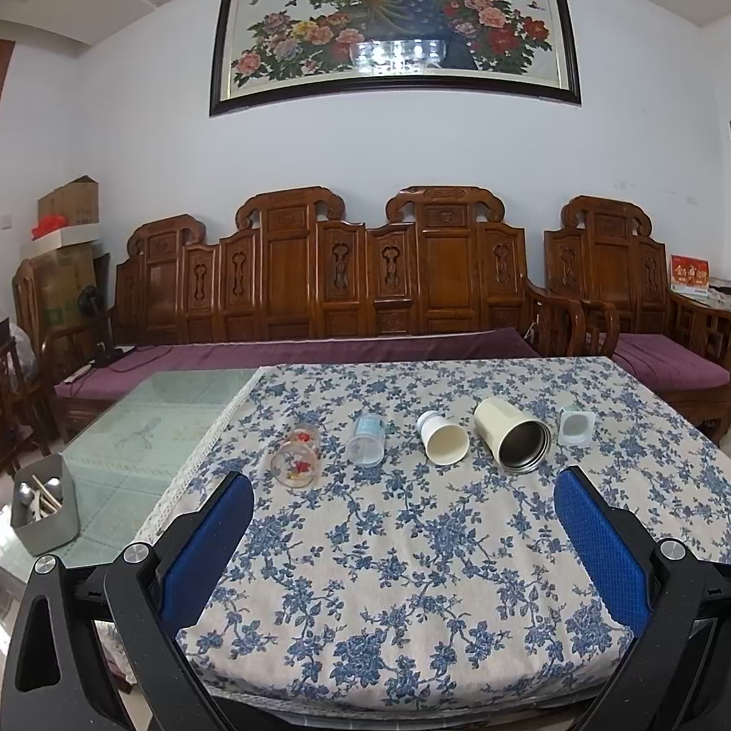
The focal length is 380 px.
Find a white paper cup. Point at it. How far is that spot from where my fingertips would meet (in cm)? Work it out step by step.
Where the fingertips would meet: at (404, 464), depth: about 13.1 cm
White paper cup: at (444, 441), depth: about 57.0 cm
Ahead = object depth - fingertip depth = 57.0 - 13.1 = 43.9 cm
Right of the fingertips: about 6.0 cm
Down from the fingertips: about 8.0 cm
Total distance = sqrt(ahead^2 + right^2 + down^2) = sqrt(43.9^2 + 6.0^2 + 8.0^2) = 45.0 cm
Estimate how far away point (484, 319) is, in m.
1.601
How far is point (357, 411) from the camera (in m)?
0.740
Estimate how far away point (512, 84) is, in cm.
133.8
